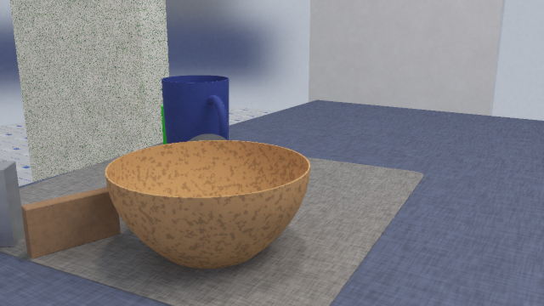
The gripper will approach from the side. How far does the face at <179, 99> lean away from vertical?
1°.
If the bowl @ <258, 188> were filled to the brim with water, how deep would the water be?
7 cm.
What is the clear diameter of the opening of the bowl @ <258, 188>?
16 cm.
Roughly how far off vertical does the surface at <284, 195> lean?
5°.
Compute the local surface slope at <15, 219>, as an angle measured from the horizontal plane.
90°.
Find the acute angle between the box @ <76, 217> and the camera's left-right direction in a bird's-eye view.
41°.
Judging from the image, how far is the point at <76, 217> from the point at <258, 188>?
16 cm.
